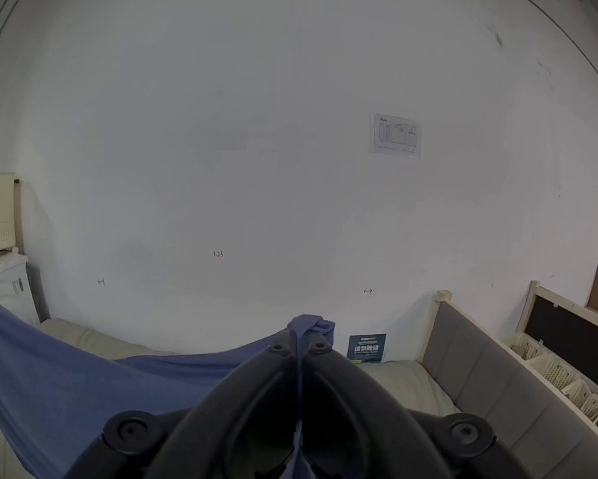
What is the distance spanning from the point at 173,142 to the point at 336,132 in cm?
64.5

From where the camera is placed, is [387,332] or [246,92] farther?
[387,332]

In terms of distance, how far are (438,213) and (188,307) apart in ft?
3.760

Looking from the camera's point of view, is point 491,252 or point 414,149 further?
point 491,252

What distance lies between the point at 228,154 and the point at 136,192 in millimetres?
438

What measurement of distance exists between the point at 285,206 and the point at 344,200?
0.224 meters

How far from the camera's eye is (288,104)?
816 mm

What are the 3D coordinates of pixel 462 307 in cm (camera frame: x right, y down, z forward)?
(82.4, 35.2, 100.6)

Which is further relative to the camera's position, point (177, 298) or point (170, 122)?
point (177, 298)

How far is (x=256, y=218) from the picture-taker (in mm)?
896

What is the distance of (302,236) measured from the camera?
91.4cm

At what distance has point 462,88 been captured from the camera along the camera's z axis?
79.4 centimetres

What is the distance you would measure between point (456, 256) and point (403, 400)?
0.662 m

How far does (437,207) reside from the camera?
35.67 inches

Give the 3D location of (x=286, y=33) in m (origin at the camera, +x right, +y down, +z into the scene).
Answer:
(-0.054, -0.847, 0.749)

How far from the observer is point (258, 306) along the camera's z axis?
37.83 inches

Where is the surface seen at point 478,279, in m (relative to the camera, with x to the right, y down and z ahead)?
(0.898, 0.209, 0.979)

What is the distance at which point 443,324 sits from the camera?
33.07 inches

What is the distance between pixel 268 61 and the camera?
0.777 metres

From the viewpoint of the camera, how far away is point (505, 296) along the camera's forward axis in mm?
1013

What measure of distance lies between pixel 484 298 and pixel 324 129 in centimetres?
116.9
